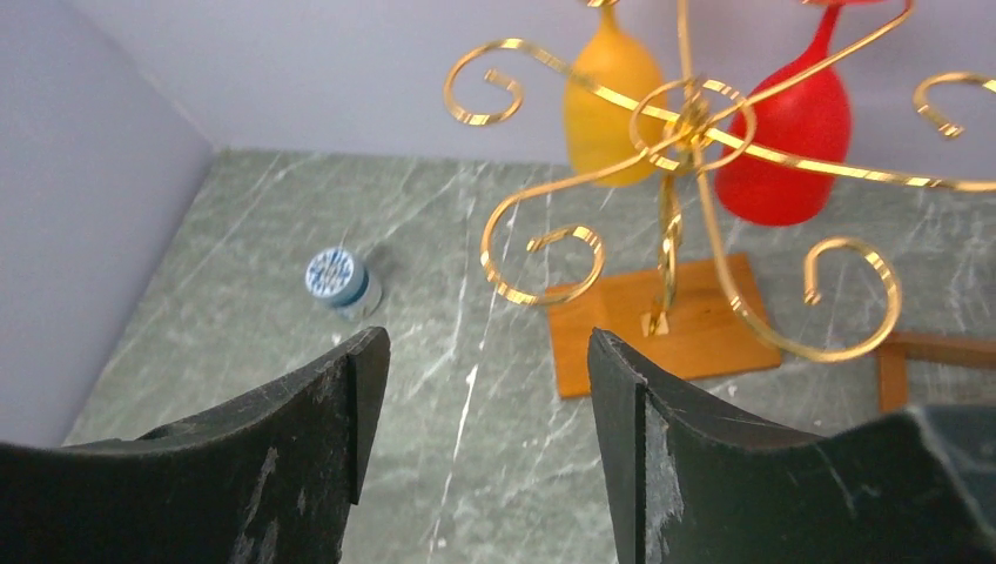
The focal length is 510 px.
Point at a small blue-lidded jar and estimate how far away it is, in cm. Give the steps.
Position in the image: (343, 287)
Endpoints: (315, 257), (371, 313)
Apparent span = √((371 − 315)² + (313 − 257)²) = 79 px
Real span ≈ 9.1 cm
Depth = focal length × real span ÷ apparent span = 510 × 9.1 ÷ 79 = 58.7 cm
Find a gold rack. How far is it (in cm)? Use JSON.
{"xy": [693, 134], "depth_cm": 24.5}
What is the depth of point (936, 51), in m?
0.412
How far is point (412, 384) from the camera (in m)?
0.562
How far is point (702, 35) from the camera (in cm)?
45.1
